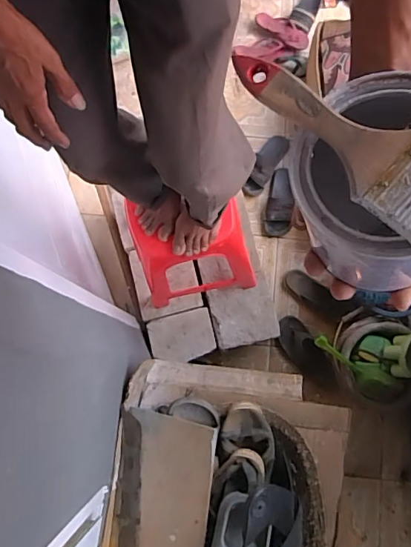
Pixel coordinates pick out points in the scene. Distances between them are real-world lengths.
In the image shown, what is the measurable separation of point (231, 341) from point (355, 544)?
30.87 inches

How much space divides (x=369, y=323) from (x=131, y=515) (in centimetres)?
85.7

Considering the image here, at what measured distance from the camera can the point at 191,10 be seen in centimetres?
46.5

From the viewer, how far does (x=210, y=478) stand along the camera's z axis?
3.161ft

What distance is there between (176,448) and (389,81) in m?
0.885

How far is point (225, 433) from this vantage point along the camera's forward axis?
1.042m

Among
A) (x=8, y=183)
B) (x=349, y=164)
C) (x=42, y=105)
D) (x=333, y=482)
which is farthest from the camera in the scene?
(x=333, y=482)

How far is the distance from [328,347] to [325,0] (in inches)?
58.72

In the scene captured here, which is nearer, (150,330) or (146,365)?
(146,365)

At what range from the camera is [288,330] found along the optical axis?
1.635 m

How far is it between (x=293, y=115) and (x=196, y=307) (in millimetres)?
1268

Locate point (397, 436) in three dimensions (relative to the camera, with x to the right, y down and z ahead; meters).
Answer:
(0.636, 0.539, 1.562)

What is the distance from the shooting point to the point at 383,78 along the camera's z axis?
254 millimetres

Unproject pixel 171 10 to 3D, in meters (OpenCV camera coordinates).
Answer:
(-0.034, -0.269, 0.471)

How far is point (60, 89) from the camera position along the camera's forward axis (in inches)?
20.45

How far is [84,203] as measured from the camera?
1705 millimetres

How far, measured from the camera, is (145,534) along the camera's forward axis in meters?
1.025

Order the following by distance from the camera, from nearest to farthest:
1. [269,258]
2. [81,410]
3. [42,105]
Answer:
[42,105] < [81,410] < [269,258]

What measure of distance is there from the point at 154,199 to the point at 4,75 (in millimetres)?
497

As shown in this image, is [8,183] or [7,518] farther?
[8,183]

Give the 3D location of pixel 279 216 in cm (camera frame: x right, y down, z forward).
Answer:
(27.2, -21.2, 171.3)

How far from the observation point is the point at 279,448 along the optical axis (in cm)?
103.2
